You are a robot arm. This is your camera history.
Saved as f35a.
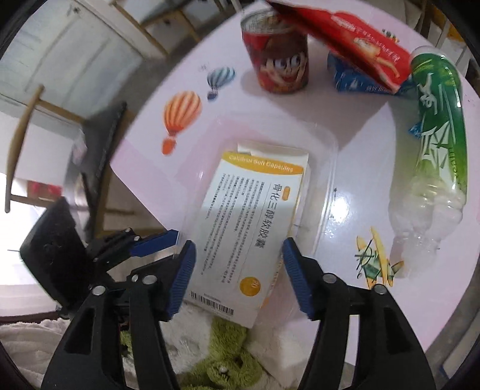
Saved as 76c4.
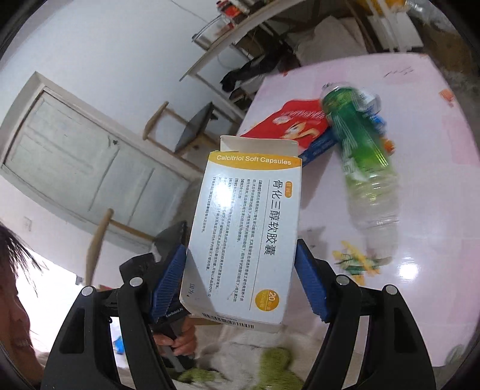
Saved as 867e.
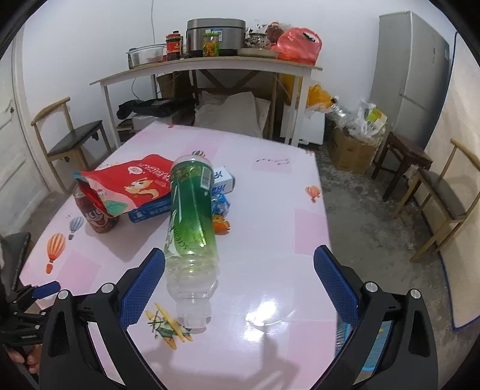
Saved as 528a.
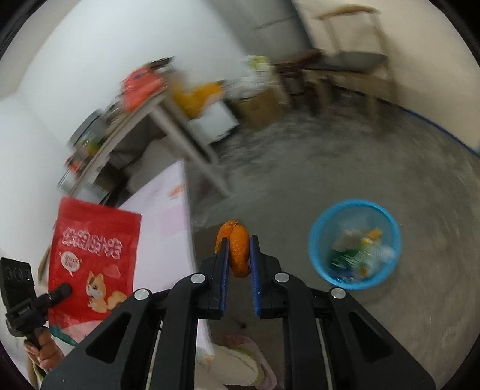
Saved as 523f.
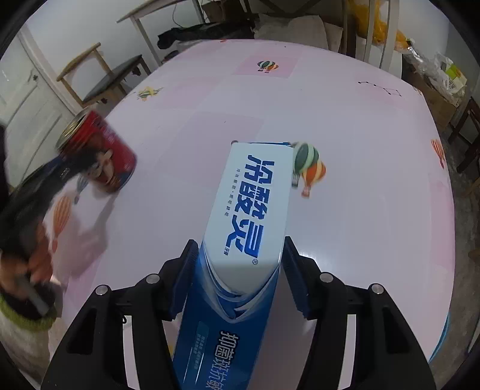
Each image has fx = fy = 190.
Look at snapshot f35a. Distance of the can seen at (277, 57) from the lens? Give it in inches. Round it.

5 in

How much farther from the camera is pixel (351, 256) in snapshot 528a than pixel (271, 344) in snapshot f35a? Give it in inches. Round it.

10 in

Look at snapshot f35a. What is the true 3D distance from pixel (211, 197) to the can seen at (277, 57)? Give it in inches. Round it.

6 in

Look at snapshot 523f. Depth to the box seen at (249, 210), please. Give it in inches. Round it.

4 in

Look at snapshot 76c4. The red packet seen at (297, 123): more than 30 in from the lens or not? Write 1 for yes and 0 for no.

0

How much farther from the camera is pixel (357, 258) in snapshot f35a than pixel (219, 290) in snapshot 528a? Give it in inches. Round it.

3 in

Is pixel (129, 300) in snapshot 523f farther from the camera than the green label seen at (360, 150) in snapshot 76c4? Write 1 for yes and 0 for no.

0

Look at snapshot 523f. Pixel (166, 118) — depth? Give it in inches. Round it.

9 in

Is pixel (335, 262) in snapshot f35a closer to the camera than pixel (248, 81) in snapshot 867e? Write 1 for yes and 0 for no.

1

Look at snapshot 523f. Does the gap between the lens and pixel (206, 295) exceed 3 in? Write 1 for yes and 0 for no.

1

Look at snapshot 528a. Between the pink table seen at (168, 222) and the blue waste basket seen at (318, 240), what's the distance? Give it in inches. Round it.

16 in

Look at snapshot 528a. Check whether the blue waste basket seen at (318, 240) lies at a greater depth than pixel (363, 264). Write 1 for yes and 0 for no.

1

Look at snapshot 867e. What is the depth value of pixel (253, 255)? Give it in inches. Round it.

10 in

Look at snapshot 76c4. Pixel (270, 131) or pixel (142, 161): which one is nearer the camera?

pixel (270, 131)

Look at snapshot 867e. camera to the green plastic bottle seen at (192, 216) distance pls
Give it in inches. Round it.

9 in

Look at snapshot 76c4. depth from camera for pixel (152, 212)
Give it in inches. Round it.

66 in

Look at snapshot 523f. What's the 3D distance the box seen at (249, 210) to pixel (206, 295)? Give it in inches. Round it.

2 in

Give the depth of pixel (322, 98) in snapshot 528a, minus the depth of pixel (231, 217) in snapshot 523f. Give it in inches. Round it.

31 in

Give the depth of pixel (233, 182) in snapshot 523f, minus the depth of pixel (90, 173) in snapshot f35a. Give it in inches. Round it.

-11 in

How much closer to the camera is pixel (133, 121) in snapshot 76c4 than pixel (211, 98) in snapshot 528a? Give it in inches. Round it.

11 in

